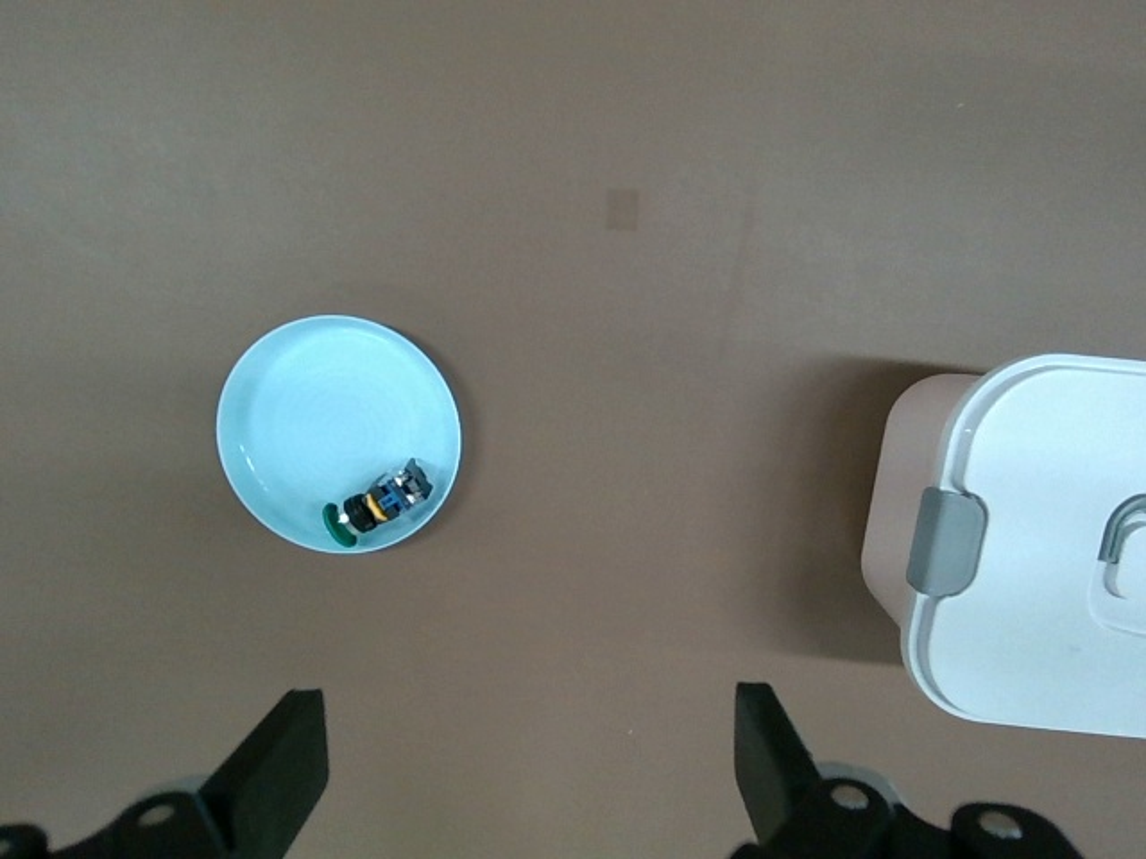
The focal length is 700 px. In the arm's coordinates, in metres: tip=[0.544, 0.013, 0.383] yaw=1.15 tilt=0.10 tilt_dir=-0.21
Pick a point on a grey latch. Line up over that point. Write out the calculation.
Grey latch: pixel (953, 519)
Going straight down, the gripper lands at: (555, 422)
Offset right in the image ~ 0.234 m
Offset up in the image ~ -0.036 m
Image right, in the arm's axes = (cos(yaw), sin(yaw)) = (cos(1.15), sin(1.15)) = (0.408, 0.913)
Image up, in the arm's axes = (-sin(yaw), cos(yaw)) = (-0.913, 0.408)
Move = offset right * image right + offset up * image up = 0.234 * (0.408, 0.913) + (-0.036) * (-0.913, 0.408) = (0.128, 0.199) m
Target = tip + move = (0.544, 0.013) + (0.128, 0.199) = (0.672, 0.212) m
Length of the move = sqrt(0.128**2 + 0.199**2) = 0.237 m
Lined up before moving (within 0.02 m)? 0.237 >= 0.02, so no
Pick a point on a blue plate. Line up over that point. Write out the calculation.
Blue plate: pixel (332, 401)
Going straight down, the gripper lands at: (555, 422)
Offset right in the image ~ -0.173 m
Offset up in the image ~ 0.020 m
Image right, in the arm's axes = (cos(yaw), sin(yaw)) = (cos(1.15), sin(1.15)) = (0.408, 0.913)
Image up, in the arm's axes = (-sin(yaw), cos(yaw)) = (-0.913, 0.408)
Move = offset right * image right + offset up * image up = -0.173 * (0.408, 0.913) + 0.020 * (-0.913, 0.408) = (-0.089, -0.150) m
Target = tip + move = (0.544, 0.013) + (-0.089, -0.150) = (0.455, -0.137) m
Length of the move = sqrt((-0.089)**2 + (-0.150)**2) = 0.174 m
Lined up before moving (within 0.02 m)? 0.174 >= 0.02, so no
